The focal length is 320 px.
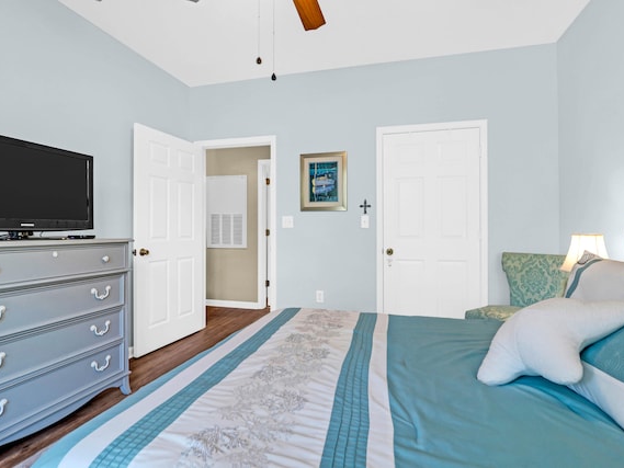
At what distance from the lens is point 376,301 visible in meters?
3.14

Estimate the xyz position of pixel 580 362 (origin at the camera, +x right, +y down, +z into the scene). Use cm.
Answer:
(71, 34, 83)

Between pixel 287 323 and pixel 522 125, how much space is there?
2687 mm

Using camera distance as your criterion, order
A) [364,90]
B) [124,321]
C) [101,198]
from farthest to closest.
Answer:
[364,90]
[101,198]
[124,321]

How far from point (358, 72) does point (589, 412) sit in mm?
3128

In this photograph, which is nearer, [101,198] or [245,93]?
[101,198]

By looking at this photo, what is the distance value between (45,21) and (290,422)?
9.79 feet

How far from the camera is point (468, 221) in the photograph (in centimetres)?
293

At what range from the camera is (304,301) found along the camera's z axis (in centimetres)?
335

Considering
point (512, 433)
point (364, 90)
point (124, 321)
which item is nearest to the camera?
point (512, 433)

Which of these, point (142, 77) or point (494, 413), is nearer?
point (494, 413)

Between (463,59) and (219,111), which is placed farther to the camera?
(219,111)

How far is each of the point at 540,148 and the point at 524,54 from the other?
0.84m

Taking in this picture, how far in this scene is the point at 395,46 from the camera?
2.83m

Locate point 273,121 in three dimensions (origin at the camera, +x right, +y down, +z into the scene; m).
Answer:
(-0.40, -1.19, 3.42)

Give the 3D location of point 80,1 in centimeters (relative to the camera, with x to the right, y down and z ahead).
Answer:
(-164, -165, 235)

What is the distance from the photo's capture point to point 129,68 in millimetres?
2926

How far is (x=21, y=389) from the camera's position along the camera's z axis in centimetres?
164

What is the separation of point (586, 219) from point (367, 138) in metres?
1.87

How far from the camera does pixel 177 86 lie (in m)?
3.49

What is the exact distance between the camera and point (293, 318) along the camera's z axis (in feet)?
5.71

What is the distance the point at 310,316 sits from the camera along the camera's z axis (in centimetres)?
178

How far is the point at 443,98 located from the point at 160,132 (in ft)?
8.76
